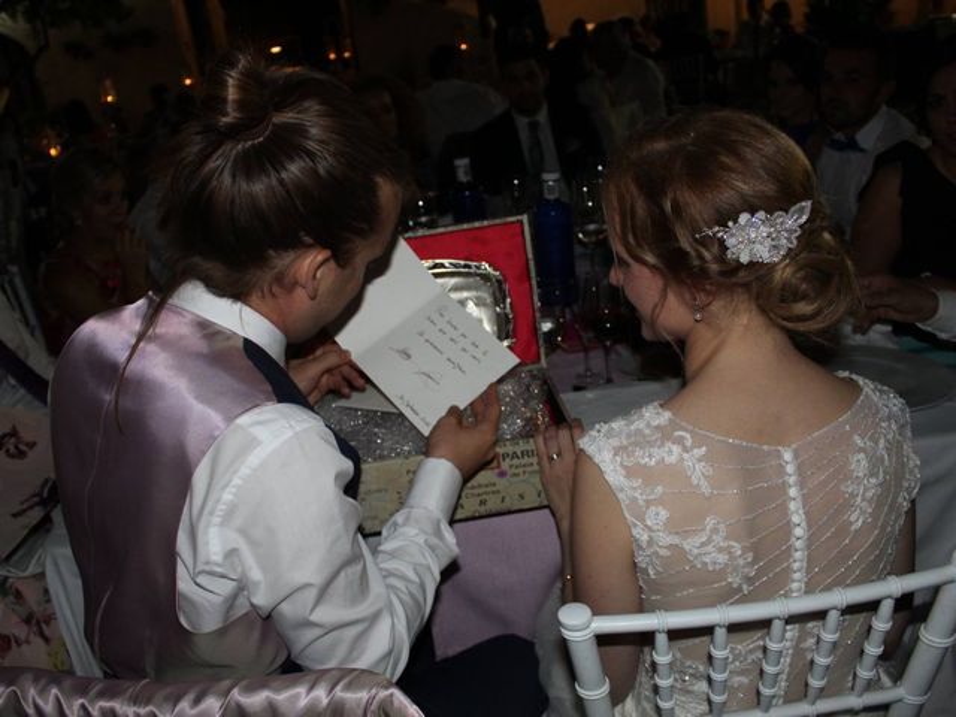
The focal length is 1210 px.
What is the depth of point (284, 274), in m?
1.50
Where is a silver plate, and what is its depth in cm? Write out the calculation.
Position in the image: (477, 293)
Edge pixels: (427, 259), (513, 327)
Apparent span = √((513 − 427)² + (327 − 259)²) = 110 px
Real span ≈ 18.3 cm
Distance = focal length × real span ÷ apparent span = 1210 × 18.3 ÷ 110 = 201.3 cm
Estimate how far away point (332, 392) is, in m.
1.98
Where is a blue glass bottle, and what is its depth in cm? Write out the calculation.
Position in the image: (554, 245)
Edge pixels: (550, 172), (557, 305)
Apparent span = √((557 − 550)² + (305 − 172)²) = 133 px
Real span ≈ 26.1 cm
Distance = focal length × real span ÷ apparent span = 1210 × 26.1 ÷ 133 = 237.5 cm
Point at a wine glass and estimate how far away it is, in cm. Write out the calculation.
Position in the image: (586, 327)
Edge pixels: (584, 387), (589, 272)
Apparent span = √((589 − 584)² + (387 − 272)²) = 115 px
Real span ≈ 20.0 cm
Distance = focal length × real span ÷ apparent span = 1210 × 20.0 ÷ 115 = 210.4 cm
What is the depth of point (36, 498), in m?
1.87
